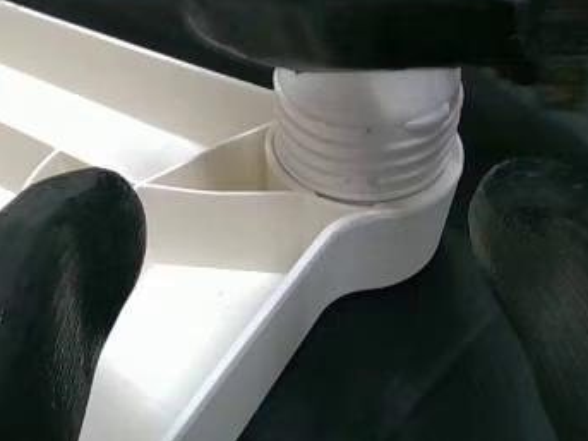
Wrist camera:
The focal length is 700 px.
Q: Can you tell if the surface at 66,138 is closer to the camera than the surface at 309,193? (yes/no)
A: no
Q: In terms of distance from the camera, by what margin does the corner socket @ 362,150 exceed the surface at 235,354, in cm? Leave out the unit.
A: 2.6
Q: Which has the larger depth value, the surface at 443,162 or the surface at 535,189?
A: surface at 443,162
